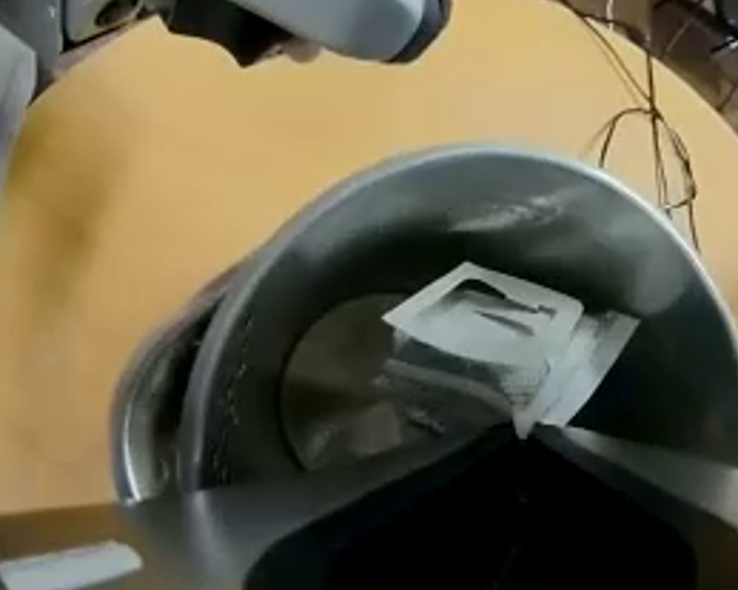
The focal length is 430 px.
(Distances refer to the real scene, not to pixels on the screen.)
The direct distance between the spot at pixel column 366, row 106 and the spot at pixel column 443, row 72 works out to 81 mm.
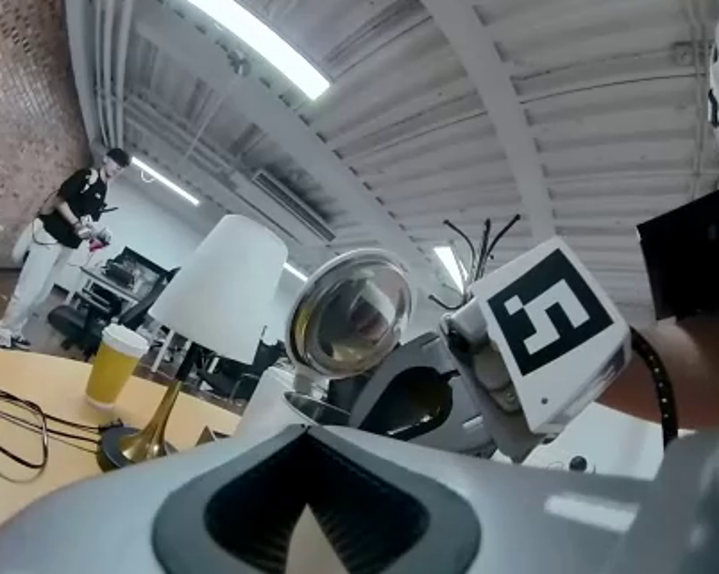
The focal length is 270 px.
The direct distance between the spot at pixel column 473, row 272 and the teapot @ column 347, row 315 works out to 873 mm.
